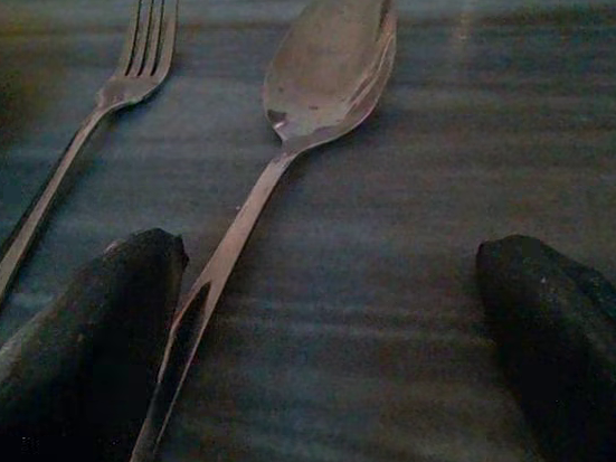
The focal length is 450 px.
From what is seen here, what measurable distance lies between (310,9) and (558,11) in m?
0.084

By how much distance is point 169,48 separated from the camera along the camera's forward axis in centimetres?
17.0

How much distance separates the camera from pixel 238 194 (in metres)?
0.122

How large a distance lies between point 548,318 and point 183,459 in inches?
2.75

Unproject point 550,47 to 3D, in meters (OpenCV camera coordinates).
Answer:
(0.077, -0.058, 0.142)

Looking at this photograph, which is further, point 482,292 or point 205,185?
point 205,185

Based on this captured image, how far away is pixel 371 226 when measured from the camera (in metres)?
0.113

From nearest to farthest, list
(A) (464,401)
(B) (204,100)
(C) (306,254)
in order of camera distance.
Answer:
(A) (464,401) → (C) (306,254) → (B) (204,100)

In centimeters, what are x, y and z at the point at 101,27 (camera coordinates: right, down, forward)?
(-8.7, -8.6, 18.9)

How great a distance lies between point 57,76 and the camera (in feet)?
0.558

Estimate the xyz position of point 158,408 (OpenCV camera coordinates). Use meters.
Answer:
(-0.030, 0.036, 0.090)

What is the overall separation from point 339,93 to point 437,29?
0.046 metres

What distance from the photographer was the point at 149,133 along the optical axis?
0.469 ft

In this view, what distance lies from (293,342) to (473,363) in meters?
0.037

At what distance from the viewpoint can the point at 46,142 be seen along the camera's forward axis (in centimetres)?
14.7

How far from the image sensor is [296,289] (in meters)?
0.105

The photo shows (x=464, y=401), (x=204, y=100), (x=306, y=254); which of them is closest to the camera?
(x=464, y=401)

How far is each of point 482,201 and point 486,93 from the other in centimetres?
4.0

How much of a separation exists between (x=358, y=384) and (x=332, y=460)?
0.015 m

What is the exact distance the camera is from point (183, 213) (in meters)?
0.121

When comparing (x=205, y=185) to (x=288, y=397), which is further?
(x=205, y=185)

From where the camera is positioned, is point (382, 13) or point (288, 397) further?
point (382, 13)

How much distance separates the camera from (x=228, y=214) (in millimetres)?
118
